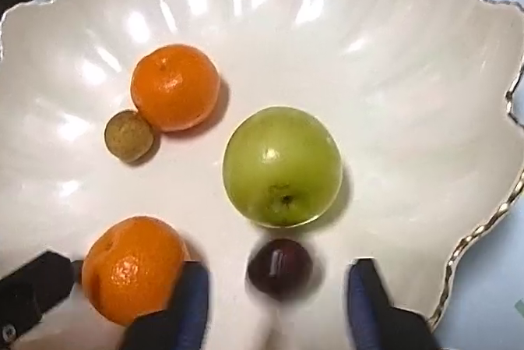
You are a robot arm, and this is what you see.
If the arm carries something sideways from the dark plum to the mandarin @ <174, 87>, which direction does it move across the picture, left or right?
left
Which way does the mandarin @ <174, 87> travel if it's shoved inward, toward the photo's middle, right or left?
right
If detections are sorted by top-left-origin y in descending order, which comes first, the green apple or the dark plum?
the dark plum
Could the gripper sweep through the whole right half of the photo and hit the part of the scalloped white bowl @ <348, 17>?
yes
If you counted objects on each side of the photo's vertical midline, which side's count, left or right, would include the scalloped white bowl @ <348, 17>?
right
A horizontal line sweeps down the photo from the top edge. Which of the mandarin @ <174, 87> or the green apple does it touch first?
the mandarin
